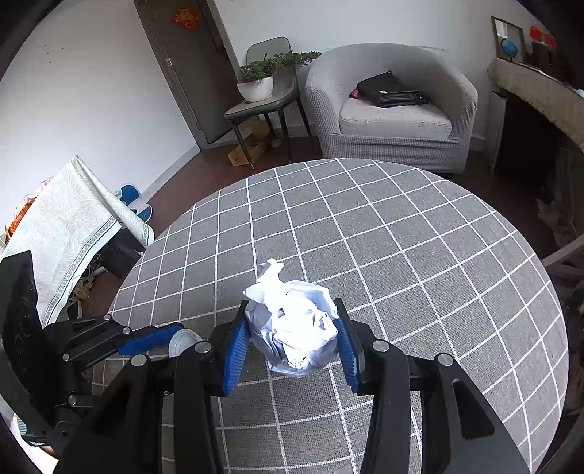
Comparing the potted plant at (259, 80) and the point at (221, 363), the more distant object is the potted plant at (259, 80).
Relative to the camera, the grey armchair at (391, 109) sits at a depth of 0.754 m.
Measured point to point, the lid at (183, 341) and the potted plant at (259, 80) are 1.323 m apart.
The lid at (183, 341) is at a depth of 0.152 m.
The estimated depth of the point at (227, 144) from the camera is 2.044 m.
